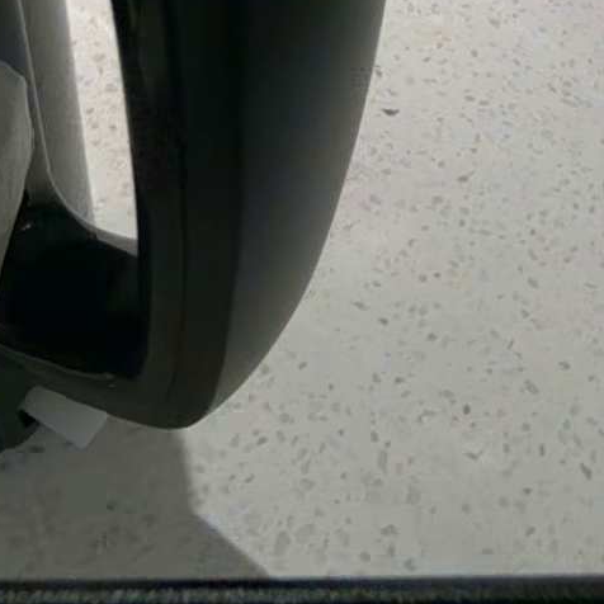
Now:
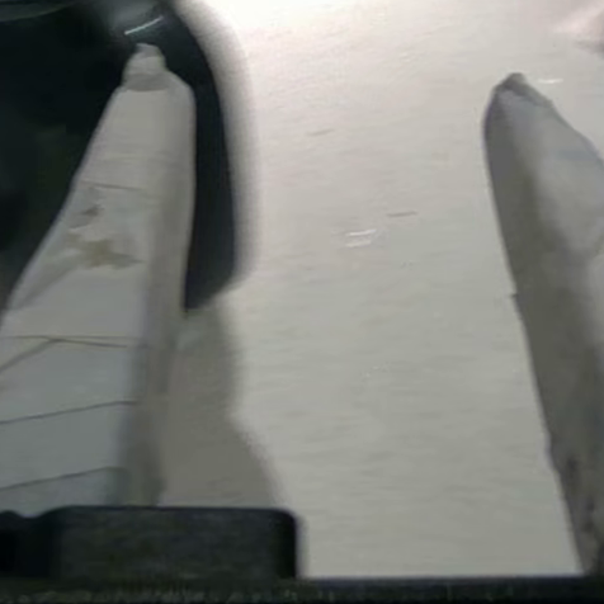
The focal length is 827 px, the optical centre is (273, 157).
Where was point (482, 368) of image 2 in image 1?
[580, 370]
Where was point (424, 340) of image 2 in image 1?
[475, 331]
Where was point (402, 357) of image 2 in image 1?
[448, 369]
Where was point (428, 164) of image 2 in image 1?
[412, 20]
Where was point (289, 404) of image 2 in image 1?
[268, 501]
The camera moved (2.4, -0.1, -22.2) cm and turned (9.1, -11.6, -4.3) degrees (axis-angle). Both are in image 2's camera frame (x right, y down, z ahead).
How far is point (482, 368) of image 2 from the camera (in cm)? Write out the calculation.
In image 1: (580, 370)
Lens distortion: small
With the camera's turn undone = (580, 370) rotated by (-9.1, 11.6, 4.3) degrees = (791, 584)
Parallax in x = 791 - 482 = 309 px
Pixels from centre = 791 - 273 = 518 px
Depth = (focal length * move right - pixels from centre * move ahead) / parallax = (827 * 2.4 - 518 * (-22.2)) / 309 = (1984.8 - (-11499.6)) / 309 = 13484.4 / 309 = 43.6 cm
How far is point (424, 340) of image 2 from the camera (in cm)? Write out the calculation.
In image 1: (475, 331)
Lens distortion: small
With the camera's turn undone = (475, 331) rotated by (-9.1, 11.6, 4.3) degrees = (659, 517)
Parallax in x = 659 - 424 = 235 px
Pixels from centre = 659 - 273 = 386 px
Depth = (focal length * move right - pixels from centre * move ahead) / parallax = (827 * 2.4 - 386 * (-22.2)) / 235 = (1984.8 - (-8569.2)) / 235 = 10554 / 235 = 44.9 cm
